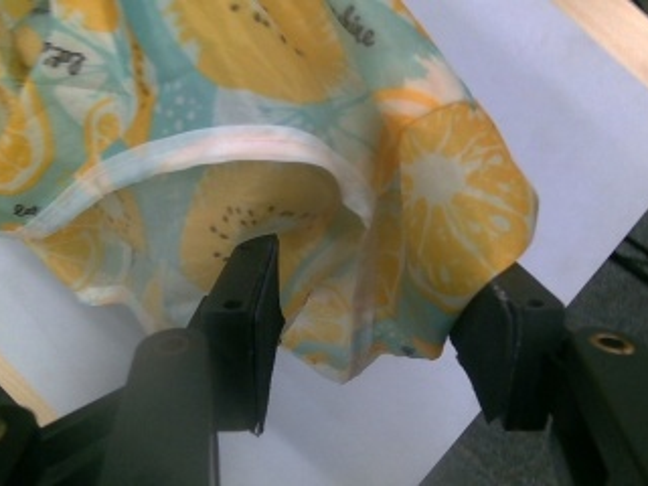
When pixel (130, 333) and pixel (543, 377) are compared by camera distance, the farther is pixel (130, 333).
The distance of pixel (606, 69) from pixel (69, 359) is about 0.48 meters.
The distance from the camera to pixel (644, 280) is 1.05 meters.
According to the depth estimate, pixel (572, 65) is 0.36 meters from the camera.
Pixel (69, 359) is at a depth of 0.32 meters.
